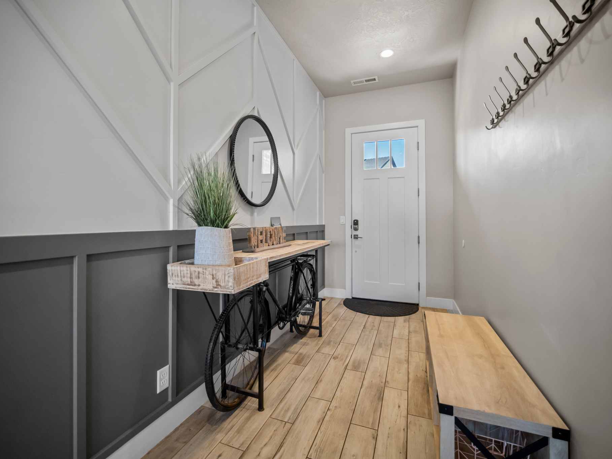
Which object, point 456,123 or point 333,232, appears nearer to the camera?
point 456,123

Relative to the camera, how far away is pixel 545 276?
3.53ft

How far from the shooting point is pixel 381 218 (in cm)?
385

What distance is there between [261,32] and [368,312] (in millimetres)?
2962

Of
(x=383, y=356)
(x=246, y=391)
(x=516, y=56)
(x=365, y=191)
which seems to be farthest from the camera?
(x=365, y=191)

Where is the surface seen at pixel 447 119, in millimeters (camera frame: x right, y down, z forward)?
(1709, -1338, 3617)

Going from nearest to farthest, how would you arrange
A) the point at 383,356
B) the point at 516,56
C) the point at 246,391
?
1. the point at 516,56
2. the point at 246,391
3. the point at 383,356

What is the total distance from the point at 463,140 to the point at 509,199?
161 centimetres

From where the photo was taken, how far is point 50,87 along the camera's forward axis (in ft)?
3.06

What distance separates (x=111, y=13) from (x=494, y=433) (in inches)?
91.9

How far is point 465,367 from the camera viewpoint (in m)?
1.23

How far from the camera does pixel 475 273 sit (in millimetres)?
2253

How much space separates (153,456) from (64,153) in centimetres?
130

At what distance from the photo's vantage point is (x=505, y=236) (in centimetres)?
153

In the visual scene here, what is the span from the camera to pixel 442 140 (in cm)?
363

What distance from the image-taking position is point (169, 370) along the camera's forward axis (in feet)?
4.65

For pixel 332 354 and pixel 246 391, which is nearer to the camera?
pixel 246 391

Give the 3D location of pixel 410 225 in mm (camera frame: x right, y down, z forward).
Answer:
(1315, -48, 3737)

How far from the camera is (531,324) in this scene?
1181 mm

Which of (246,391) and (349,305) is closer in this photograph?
(246,391)

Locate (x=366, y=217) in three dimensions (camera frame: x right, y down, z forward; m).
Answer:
(0.80, -0.16, 3.91)

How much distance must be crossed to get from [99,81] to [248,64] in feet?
4.33

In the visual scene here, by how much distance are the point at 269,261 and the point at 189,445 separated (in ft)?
3.07
